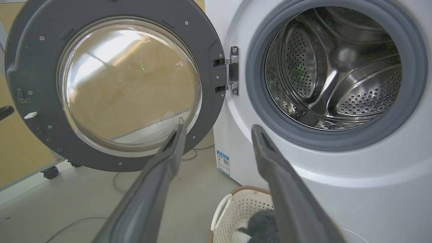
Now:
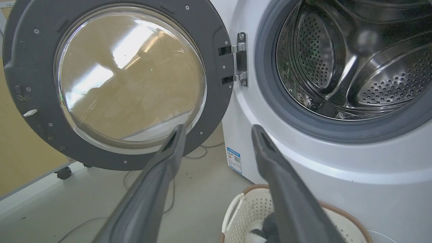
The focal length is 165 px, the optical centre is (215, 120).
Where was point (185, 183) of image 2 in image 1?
[175, 184]
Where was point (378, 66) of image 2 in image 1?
[355, 81]
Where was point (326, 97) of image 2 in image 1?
[309, 106]
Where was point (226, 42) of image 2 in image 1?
[220, 55]
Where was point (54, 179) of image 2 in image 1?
[41, 178]
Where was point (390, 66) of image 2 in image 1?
[366, 81]
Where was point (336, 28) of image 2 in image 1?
[320, 44]
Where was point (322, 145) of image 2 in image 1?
[302, 151]
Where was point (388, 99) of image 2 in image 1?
[363, 110]
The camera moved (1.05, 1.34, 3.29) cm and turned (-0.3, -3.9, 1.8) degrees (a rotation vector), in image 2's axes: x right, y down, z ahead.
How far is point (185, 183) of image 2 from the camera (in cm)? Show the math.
Match in image 1: (175, 184)
Lens distortion: small
Without the rotation = (175, 184) rotated by (0.3, 3.9, -1.8) degrees = (189, 183)
Parallax in x = 189 - 185 = 4 px, too small to triangulate
Estimated depth ≈ 70.5 cm
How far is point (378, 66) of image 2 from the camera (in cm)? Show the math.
Match in image 1: (355, 81)
Lens distortion: too large to triangulate
Estimated depth ≈ 50.9 cm
